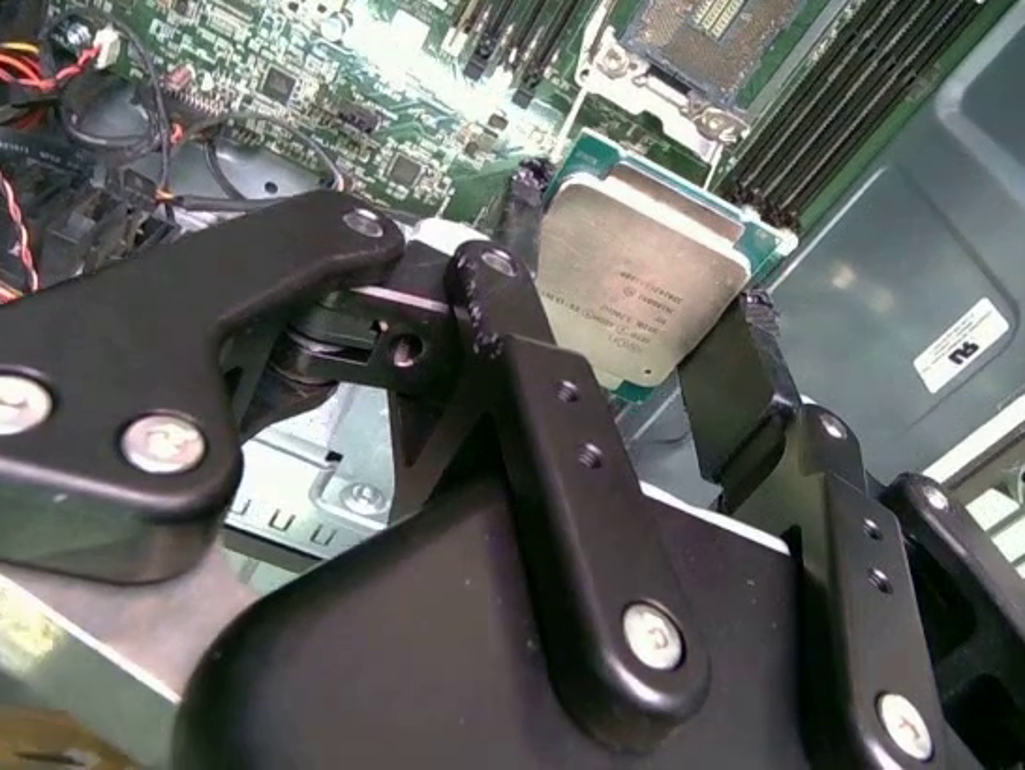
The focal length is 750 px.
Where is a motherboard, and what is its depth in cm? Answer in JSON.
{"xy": [419, 46], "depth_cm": 28.3}
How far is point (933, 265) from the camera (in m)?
0.250
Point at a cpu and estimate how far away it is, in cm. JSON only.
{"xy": [635, 284], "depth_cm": 14.7}
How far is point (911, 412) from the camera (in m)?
0.228
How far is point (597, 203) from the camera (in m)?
0.141
